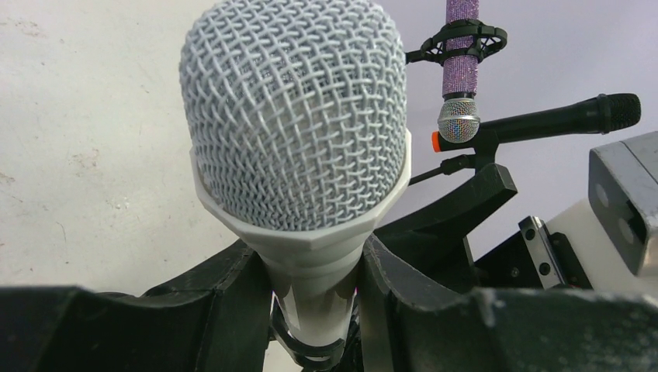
Question: Now determine: the spot at [485, 74] or the spot at [24, 136], which is farther from the camera? Answer in a sentence.
Answer: Checking the spot at [485, 74] against the spot at [24, 136], the farther from the camera turns out to be the spot at [485, 74].

Question: Given 30 cm, is the spot at [487, 33] nearer the camera than that?
Answer: no

Question: Estimate the distance between the camera and the spot at [32, 250]. In cm, please. Answer in a sentence.
Answer: The distance between the lens and the spot at [32, 250] is 27.5 cm.

Question: depth check: the spot at [496, 91] vs the spot at [209, 304], which is farther
Answer in a sentence.
Answer: Of the spot at [496, 91] and the spot at [209, 304], the one farther from the camera is the spot at [496, 91].

Question: Can you tell how far the spot at [157, 256] is from the camera (cm)? Answer in a sentence.
Answer: From the viewpoint of this photo, the spot at [157, 256] is 35.9 cm away.

Question: How far apart, point to point, are the spot at [24, 136] and the spot at [496, 91] (cm)? Answer in a sentence.
Answer: The distance separating the spot at [24, 136] and the spot at [496, 91] is roughly 72.6 cm.

